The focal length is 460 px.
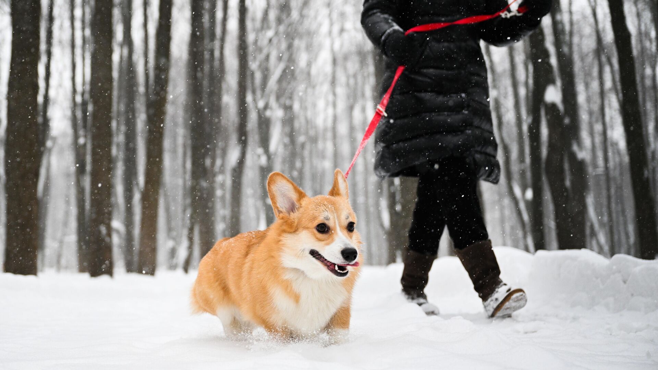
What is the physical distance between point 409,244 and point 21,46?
641 cm

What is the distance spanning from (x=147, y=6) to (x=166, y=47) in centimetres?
525

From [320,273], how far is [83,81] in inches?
625

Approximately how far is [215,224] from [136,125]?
198 inches

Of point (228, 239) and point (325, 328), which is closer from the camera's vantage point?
point (325, 328)

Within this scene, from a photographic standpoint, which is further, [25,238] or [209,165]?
[209,165]

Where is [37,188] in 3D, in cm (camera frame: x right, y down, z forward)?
(-432, 6, 679)

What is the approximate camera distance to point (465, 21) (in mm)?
3514

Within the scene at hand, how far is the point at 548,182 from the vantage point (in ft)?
26.3

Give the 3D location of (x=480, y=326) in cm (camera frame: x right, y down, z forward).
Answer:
(90, 85, 273)

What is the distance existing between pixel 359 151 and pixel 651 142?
2236 centimetres

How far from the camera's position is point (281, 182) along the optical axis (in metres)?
2.86

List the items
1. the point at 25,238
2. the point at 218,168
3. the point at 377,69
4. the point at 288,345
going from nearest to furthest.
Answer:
the point at 288,345, the point at 25,238, the point at 377,69, the point at 218,168

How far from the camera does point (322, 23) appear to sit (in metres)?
18.6

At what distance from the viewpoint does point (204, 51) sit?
1233 centimetres

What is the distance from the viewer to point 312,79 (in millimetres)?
22141

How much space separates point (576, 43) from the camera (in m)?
19.7

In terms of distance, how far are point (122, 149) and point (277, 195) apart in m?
16.6

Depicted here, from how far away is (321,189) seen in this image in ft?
96.9

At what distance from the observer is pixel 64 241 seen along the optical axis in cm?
3244

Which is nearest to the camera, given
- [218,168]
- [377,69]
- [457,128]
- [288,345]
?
[288,345]

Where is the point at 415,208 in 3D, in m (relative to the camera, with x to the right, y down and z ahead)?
(0.69, 0.19, 3.67)

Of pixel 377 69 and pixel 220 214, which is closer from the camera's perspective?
pixel 377 69
